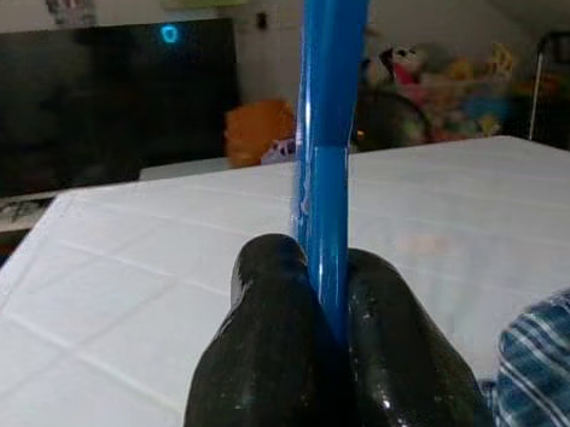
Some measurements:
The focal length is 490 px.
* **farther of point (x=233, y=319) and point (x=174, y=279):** point (x=174, y=279)
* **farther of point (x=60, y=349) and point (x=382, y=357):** point (x=60, y=349)
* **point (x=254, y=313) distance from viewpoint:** 7cm
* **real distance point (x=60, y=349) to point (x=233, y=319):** 31cm
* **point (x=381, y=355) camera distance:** 6cm
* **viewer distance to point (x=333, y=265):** 8cm
